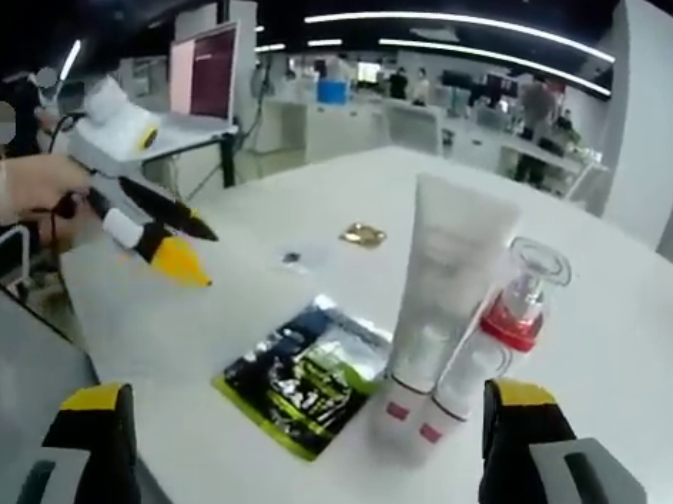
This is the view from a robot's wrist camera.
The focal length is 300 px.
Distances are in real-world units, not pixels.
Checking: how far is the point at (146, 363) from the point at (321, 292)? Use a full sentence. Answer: The 3D distance between the point at (146, 363) and the point at (321, 292) comes to 21.5 cm.
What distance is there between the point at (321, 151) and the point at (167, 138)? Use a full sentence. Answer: The vector from the point at (321, 151) to the point at (167, 138) has a length of 250.3 cm.
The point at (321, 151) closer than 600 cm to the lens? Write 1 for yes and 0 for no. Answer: 1
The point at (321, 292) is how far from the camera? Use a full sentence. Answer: The range from the camera to the point at (321, 292) is 36.1 cm.
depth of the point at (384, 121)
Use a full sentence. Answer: The point at (384, 121) lies at roughly 206.6 cm from the camera.
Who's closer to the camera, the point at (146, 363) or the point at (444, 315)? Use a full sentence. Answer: Between the point at (146, 363) and the point at (444, 315), the one that comes first in depth is the point at (444, 315).
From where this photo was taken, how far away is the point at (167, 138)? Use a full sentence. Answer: The distance between the lens and the point at (167, 138) is 53.5 cm.
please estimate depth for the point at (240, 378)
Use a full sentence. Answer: The camera is separated from the point at (240, 378) by 24.4 cm.
